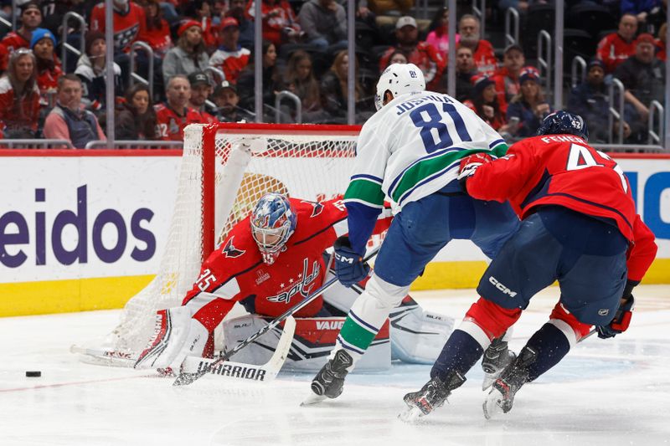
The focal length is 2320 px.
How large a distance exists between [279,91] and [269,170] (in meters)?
4.04

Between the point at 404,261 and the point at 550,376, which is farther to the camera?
the point at 550,376

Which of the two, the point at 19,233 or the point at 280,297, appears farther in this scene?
the point at 19,233

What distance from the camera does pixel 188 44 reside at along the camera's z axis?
14578 millimetres

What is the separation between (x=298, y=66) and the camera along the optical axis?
1510 centimetres

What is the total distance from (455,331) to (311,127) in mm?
3303

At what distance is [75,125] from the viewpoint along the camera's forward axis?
13148mm

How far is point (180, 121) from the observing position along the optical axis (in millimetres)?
14039

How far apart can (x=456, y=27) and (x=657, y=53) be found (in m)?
1.77

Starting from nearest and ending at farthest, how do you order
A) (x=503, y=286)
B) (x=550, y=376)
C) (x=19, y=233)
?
(x=503, y=286) → (x=550, y=376) → (x=19, y=233)

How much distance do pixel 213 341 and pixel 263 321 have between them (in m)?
0.25

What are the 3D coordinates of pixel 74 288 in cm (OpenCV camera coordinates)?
(-146, 37, 1299)

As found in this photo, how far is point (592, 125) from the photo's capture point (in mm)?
16844

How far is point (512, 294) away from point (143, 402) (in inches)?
62.9

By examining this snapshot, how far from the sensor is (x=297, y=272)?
922cm

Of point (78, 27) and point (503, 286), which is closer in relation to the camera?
point (503, 286)

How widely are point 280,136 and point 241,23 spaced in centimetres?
497

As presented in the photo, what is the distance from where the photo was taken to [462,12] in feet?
54.3

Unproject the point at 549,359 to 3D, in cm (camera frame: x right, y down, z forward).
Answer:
(68, 43, 731)

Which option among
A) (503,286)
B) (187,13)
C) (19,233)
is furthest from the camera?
(187,13)

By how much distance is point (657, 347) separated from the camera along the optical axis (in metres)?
10.7

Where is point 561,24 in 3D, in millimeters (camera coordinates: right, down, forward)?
(1600, -1402, 16391)

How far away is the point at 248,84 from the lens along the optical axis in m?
14.5
